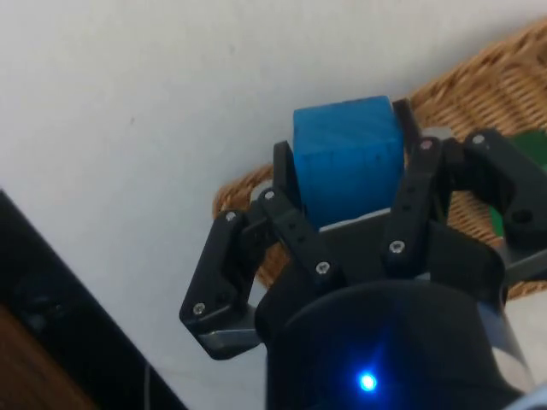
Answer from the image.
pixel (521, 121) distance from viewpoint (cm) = 37.3
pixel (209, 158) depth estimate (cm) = 45.5
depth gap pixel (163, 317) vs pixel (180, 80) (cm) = 17.6
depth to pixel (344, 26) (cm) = 36.9
